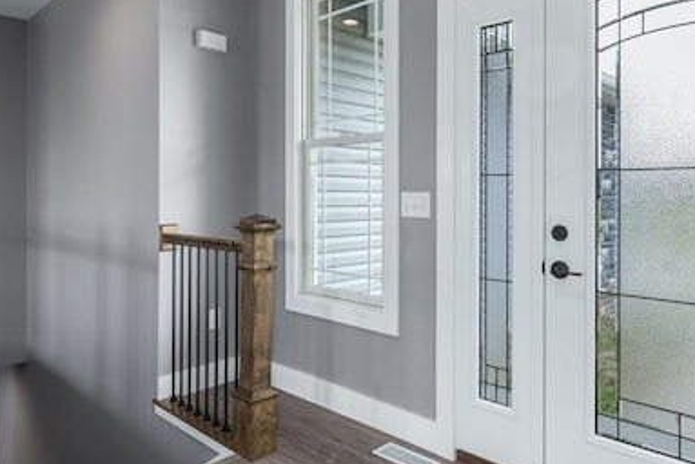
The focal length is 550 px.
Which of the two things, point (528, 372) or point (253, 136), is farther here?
point (253, 136)

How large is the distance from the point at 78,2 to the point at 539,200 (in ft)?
12.1

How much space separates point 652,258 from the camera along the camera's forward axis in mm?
1895

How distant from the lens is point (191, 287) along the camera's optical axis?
330 cm

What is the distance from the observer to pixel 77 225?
13.5 feet

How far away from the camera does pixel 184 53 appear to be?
3.19 m

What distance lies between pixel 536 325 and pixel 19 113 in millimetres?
4828

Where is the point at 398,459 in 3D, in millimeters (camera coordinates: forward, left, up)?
(2495, -225, -993)

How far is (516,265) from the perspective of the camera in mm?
2238

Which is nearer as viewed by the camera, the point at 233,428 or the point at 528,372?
the point at 528,372

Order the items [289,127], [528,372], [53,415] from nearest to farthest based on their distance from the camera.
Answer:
[528,372] → [289,127] → [53,415]

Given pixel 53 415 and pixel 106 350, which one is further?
pixel 53 415

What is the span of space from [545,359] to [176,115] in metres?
2.35

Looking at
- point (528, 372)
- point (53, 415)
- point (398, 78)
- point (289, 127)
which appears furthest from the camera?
point (53, 415)

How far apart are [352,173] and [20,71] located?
3.71 meters

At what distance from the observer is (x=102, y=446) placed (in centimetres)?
375

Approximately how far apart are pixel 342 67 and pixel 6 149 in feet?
11.5

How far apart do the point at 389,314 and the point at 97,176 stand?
7.72 feet

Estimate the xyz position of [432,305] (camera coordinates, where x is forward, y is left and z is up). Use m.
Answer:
(2.55, -0.39, -0.33)

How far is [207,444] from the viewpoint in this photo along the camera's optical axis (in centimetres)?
281

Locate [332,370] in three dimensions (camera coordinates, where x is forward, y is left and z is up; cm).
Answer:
(305, 8, -74)

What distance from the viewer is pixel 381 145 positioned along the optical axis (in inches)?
111

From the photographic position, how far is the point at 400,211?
2664mm
